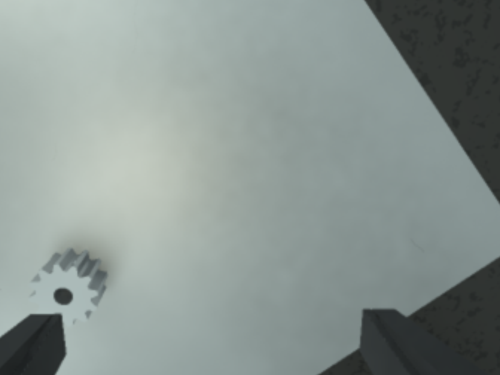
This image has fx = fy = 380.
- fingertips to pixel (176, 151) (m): left by 0.017, then up by 0.035, then forward by 0.097
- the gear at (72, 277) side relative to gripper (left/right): left
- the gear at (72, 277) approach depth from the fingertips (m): 0.078
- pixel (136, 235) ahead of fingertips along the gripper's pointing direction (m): 0.098
